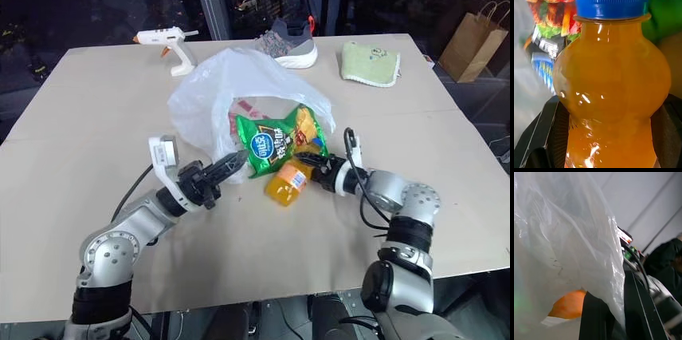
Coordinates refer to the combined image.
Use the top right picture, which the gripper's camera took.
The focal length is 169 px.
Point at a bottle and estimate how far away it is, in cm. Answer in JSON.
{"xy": [611, 98], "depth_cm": 6.6}
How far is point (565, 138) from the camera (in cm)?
8.0
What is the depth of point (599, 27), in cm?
6.6
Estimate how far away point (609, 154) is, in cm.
8.3
